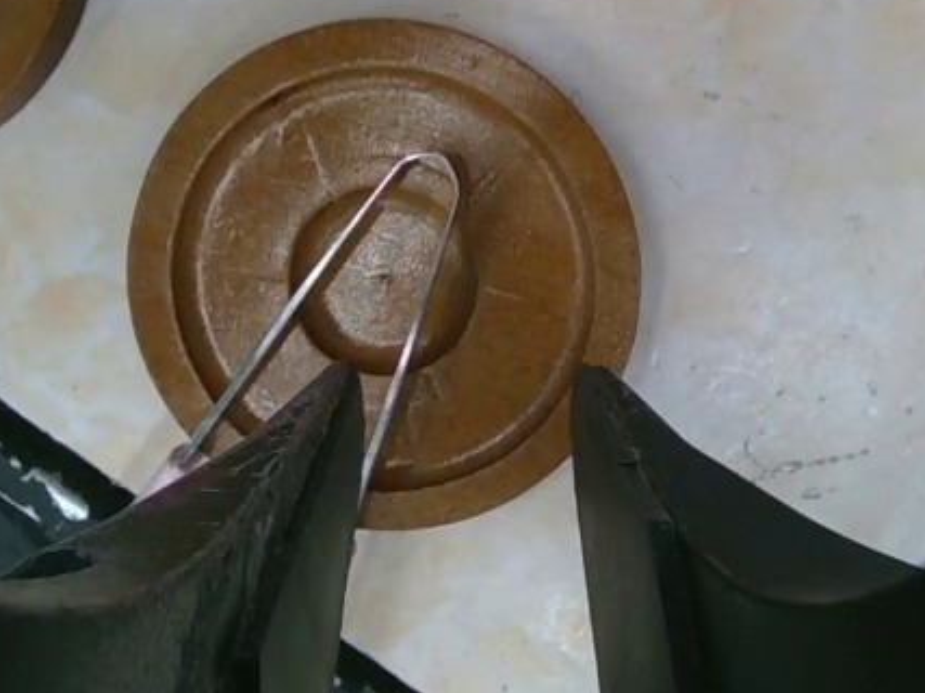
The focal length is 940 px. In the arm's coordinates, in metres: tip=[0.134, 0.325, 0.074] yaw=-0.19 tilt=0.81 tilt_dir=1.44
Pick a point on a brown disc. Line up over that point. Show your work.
Brown disc: pixel (365, 92)
Where the gripper would land: (491, 331)
Offset right in the image ≈ -0.026 m
Offset up in the image ≈ 0.050 m
Image right, in the arm's axes = (cos(yaw), sin(yaw)) = (cos(-0.19), sin(-0.19)) = (0.982, -0.189)
Image up, in the arm's axes = (-sin(yaw), cos(yaw)) = (0.189, 0.982)
Move = offset right × image right + offset up × image up = -0.026 × (0.982, -0.189) + 0.050 × (0.189, 0.982) = (-0.016, 0.054) m
Target = tip + move = (0.134, 0.325) + (-0.016, 0.054) = (0.118, 0.379) m
Distance to move = √((-0.016)² + 0.054²) = 0.056 m
Lined up before the move (within 0.02 m)? 0.056 ≥ 0.02, so no
